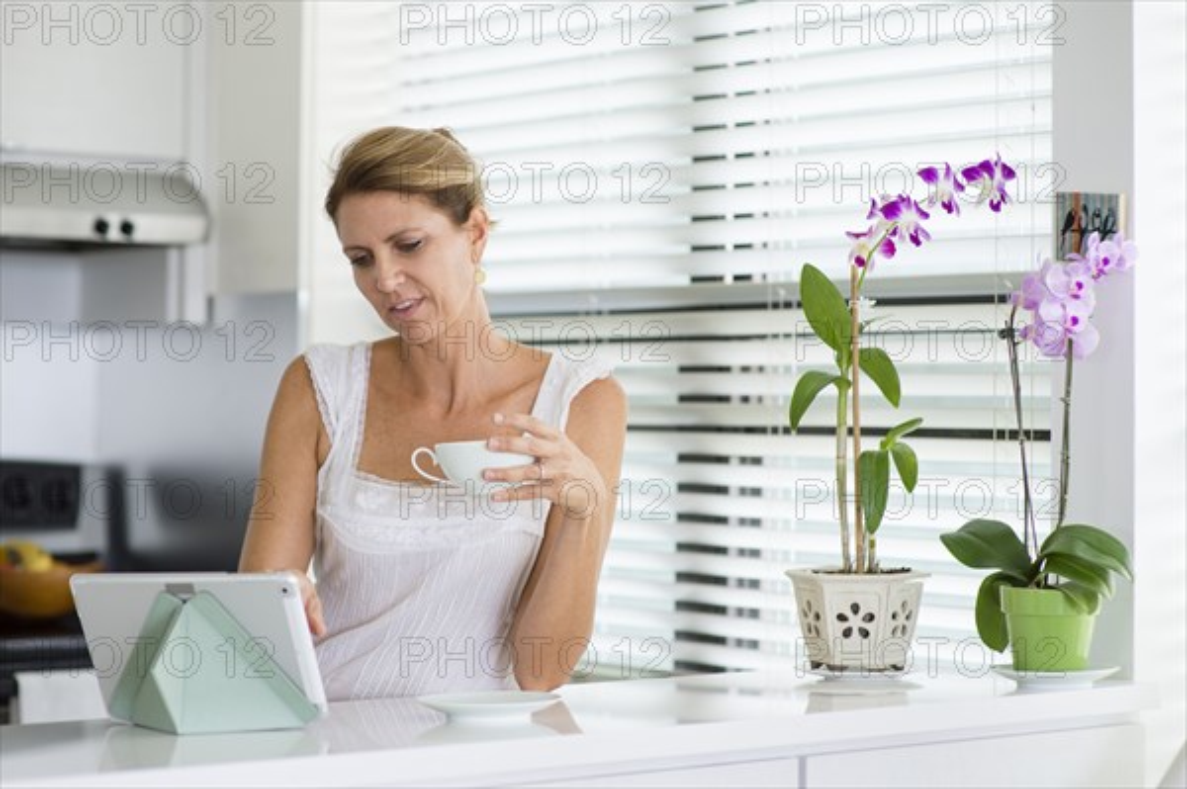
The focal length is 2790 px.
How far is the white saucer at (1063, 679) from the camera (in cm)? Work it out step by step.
Endpoints: (992, 670), (1115, 673)
True size ≈ 15.1 cm
Size in pixels = √((1115 - 992)² + (673 - 670)²) = 123 px
Distance = focal length × true size / size in pixels = 2790 × 15.1 / 123 = 342.5 cm
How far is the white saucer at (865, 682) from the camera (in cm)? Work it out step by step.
Endpoints: (811, 683), (921, 683)
True size ≈ 13.4 cm
Size in pixels = 921 - 811 = 110 px
Distance = focal length × true size / size in pixels = 2790 × 13.4 / 110 = 339.9 cm
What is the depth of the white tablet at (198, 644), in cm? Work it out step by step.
Endpoints: (89, 654), (316, 654)
True size ≈ 22.3 cm
Size in pixels = 316 - 89 = 227 px
Distance = focal length × true size / size in pixels = 2790 × 22.3 / 227 = 274.1 cm
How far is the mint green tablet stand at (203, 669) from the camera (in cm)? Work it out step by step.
Endpoints: (110, 705), (322, 706)
True size ≈ 20.6 cm
Size in pixels = √((322 - 110)² + (706 - 705)²) = 212 px
Distance = focal length × true size / size in pixels = 2790 × 20.6 / 212 = 271.1 cm
